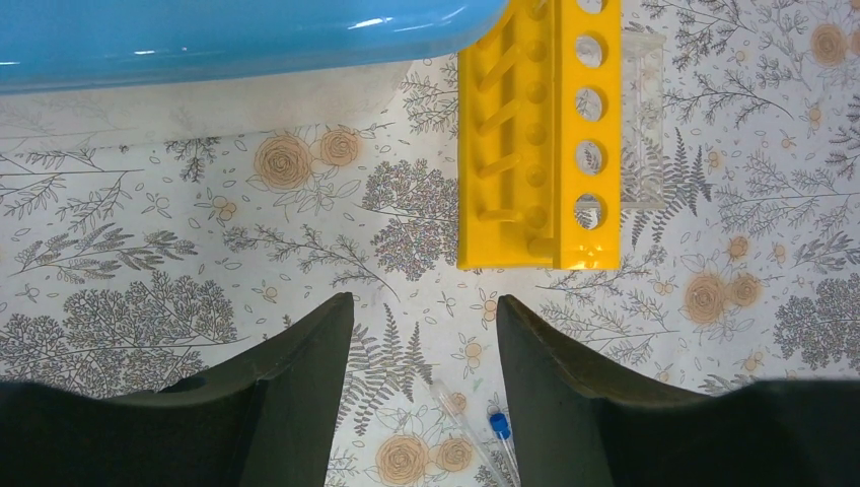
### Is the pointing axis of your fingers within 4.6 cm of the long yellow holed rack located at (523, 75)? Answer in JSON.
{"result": false}

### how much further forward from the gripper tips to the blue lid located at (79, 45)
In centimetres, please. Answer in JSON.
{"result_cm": 4.1}

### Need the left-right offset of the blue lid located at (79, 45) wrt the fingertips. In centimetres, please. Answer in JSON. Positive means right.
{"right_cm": -9.8}

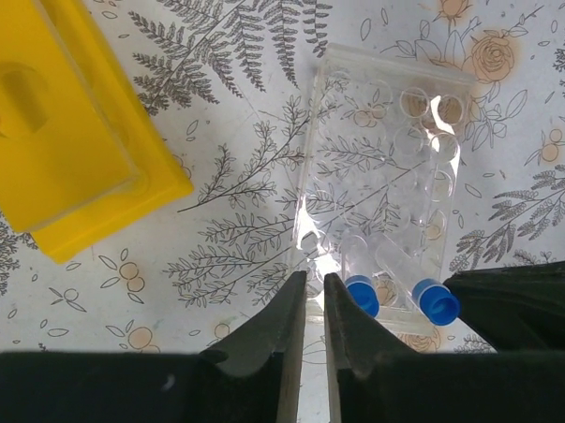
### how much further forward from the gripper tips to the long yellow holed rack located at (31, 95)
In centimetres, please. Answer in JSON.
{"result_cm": 8.6}

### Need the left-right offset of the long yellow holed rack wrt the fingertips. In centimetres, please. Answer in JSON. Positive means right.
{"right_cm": -13.4}

